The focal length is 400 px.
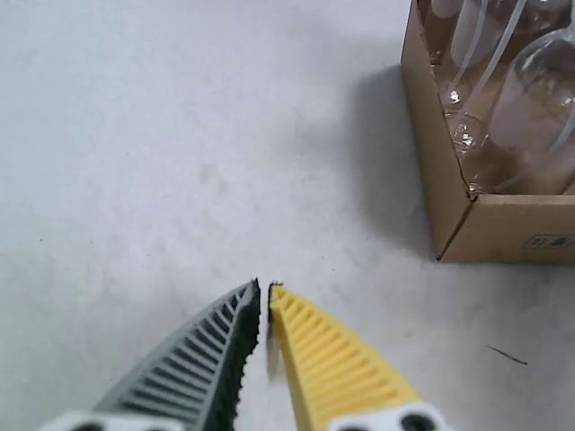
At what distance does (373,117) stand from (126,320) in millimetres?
180

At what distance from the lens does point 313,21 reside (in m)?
0.310

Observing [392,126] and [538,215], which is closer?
[538,215]

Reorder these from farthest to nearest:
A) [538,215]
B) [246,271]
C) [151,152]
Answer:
[151,152], [246,271], [538,215]

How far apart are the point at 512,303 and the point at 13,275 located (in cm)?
23.8

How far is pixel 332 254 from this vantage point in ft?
0.656

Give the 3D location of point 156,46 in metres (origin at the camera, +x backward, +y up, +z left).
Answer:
(-0.303, 0.126, 0.098)

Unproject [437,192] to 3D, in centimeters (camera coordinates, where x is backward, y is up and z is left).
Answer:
(-19.4, 1.1, -7.1)

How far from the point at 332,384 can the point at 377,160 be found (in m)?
0.165

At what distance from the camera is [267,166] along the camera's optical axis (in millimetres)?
233

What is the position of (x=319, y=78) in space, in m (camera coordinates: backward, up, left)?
(-0.274, 0.093, -0.021)

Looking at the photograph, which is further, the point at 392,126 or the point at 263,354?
the point at 392,126

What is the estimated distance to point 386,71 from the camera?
276 mm

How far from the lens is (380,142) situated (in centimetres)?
24.1

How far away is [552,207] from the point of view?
15.0 cm

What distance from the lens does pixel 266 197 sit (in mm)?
221

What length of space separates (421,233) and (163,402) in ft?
0.517

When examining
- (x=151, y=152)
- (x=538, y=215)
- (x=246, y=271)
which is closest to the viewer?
(x=538, y=215)

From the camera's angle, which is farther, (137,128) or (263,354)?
(137,128)

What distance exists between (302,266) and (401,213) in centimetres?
6.0

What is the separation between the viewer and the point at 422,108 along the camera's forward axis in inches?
8.59

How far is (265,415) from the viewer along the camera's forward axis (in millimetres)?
161

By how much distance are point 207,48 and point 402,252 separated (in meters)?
0.208
